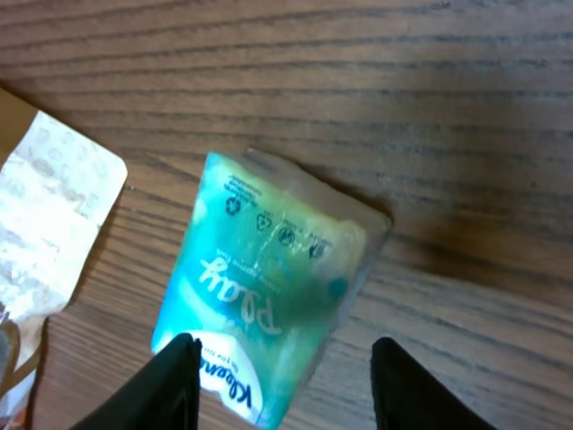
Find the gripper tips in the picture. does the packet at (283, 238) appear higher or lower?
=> higher
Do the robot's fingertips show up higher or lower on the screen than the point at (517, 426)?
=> higher
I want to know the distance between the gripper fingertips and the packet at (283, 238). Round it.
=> 3 centimetres
